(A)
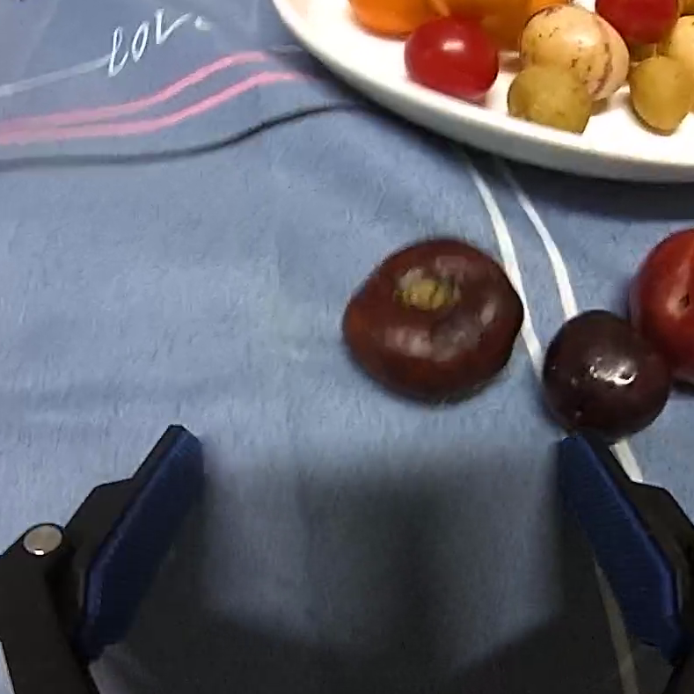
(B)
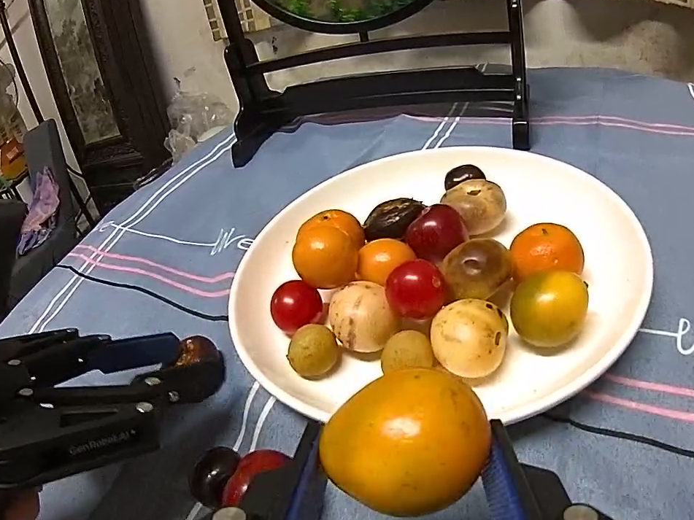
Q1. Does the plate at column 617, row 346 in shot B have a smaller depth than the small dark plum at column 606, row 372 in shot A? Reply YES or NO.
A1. NO.

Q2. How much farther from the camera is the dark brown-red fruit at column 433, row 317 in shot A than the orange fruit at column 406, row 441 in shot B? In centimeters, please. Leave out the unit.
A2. 2.8

